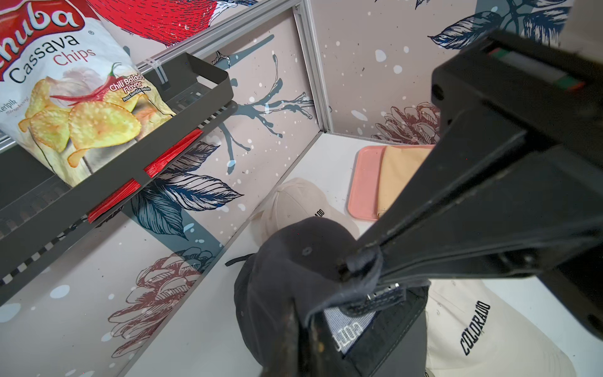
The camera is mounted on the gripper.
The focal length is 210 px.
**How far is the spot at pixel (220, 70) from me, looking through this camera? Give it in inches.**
approx. 14.3 inches

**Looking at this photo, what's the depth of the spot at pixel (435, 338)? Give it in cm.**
approx. 30.9 centimetres

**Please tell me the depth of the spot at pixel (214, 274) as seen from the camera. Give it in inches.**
approx. 21.8 inches

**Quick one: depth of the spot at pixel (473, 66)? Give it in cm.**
approx. 8.0 centimetres

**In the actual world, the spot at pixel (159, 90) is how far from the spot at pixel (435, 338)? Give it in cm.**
approx. 58.3 centimetres

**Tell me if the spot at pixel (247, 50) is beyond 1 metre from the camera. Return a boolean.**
false

